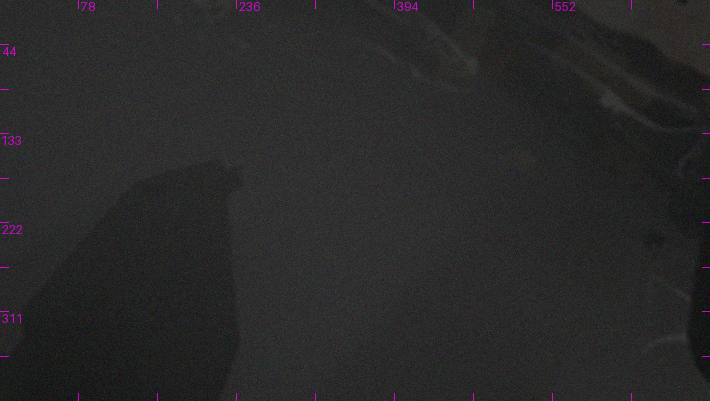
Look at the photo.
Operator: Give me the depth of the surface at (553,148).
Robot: 113 mm.
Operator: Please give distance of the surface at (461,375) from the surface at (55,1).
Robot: 71 mm.
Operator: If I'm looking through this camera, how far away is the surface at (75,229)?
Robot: 101 mm.
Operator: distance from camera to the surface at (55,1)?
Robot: 110 mm.
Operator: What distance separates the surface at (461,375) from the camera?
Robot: 112 mm.
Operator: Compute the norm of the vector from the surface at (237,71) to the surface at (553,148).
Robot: 44 mm.
